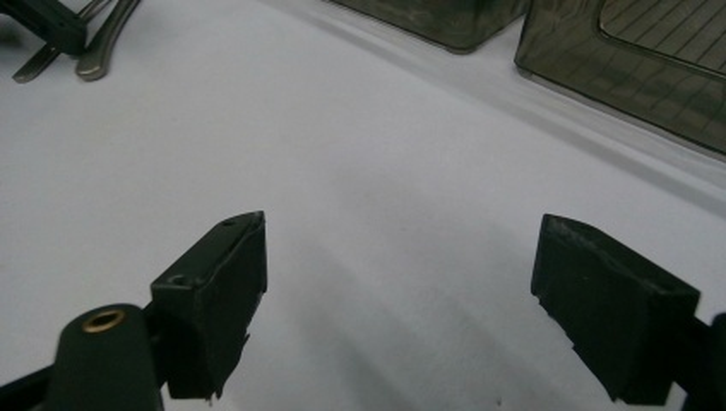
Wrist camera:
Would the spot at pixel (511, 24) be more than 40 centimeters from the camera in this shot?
no
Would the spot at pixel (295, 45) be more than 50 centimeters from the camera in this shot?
no
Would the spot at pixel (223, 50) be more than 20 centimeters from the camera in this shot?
yes
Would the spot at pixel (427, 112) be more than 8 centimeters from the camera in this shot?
yes
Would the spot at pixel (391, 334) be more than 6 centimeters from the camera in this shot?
yes
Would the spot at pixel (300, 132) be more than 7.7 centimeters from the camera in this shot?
yes
